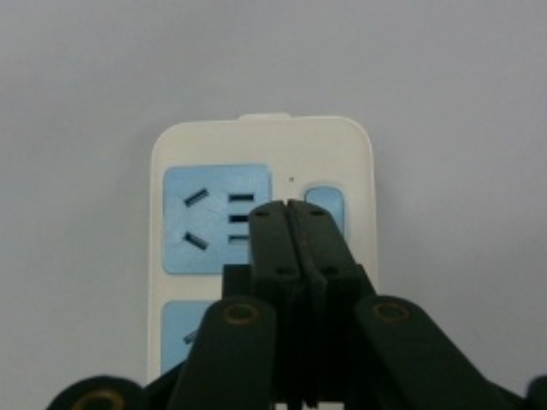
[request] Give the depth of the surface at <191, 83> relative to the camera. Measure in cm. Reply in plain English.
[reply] 18.0 centimeters from the camera.
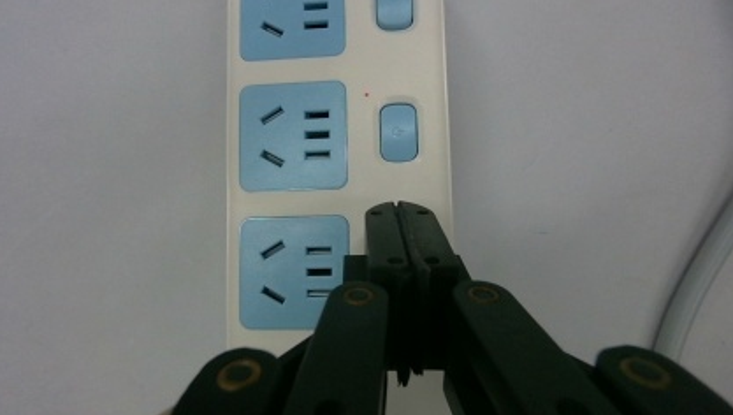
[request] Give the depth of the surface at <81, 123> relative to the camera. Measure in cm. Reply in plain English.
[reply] 15.7 centimeters from the camera.
